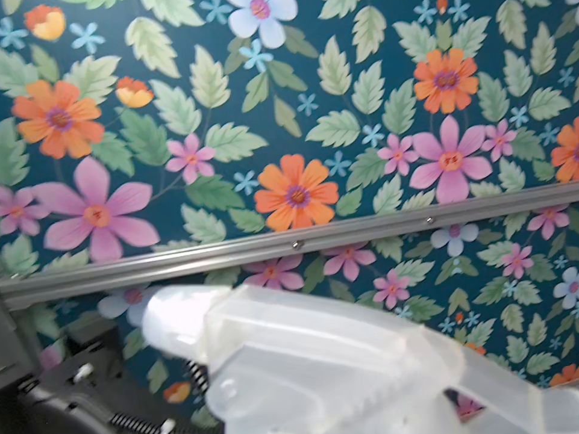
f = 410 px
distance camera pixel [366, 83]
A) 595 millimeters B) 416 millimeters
A
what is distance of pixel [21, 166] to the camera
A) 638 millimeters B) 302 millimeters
A
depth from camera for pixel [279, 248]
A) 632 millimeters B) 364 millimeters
A
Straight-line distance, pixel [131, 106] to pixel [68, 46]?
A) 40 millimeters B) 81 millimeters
B
